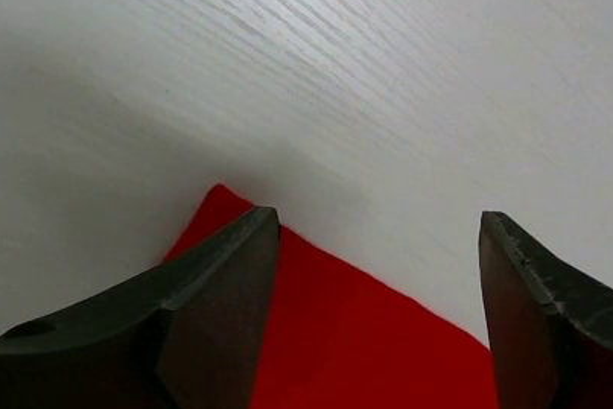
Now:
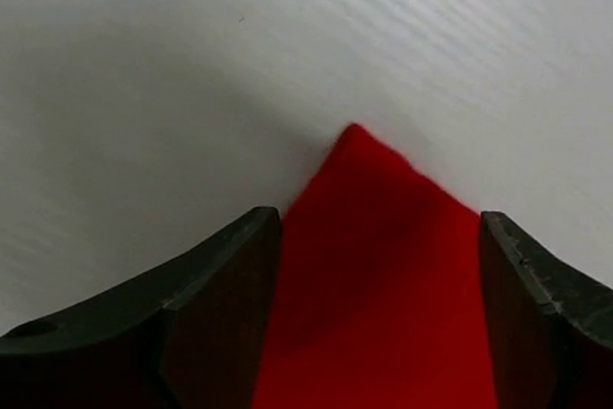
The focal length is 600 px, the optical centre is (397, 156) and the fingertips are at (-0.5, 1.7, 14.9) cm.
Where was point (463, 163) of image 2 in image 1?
[324, 217]
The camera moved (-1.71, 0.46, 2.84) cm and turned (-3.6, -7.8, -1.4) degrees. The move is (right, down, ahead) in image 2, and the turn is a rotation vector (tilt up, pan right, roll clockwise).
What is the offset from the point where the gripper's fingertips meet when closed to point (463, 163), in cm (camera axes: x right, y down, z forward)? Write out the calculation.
In image 1: (324, 217)
Lens distortion: small
Without the rotation = (324, 217) rotated by (3.6, 7.8, 1.4) degrees = (405, 178)
Disparity in x = 405 - 463 = -58 px
Pixels from centre = 405 - 397 = 8 px
Depth = (focal length * move right - pixels from centre * move ahead) / disparity = (600 * (-1.71) - 8 * 2.84) / (-58) = (-1026 - 22.72) / (-58) = -1048.72 / (-58) = 18.1 cm
Right of the camera = (x - centre x) * depth / focal length = (463 - 397) * 18.1 / 600 = 2.0 cm
Down from the camera = (y - centre y) * depth / focal length = (163 - 156) * 18.1 / 600 = 0.2 cm
From the fingertips = (right, down, depth) - fingertips = (2.0, 0.2, 18.1) - (-0.5, 1.7, 14.9) = (2.5, -1.5, 3.2) cm
Would the fingertips close on that exact spot? no
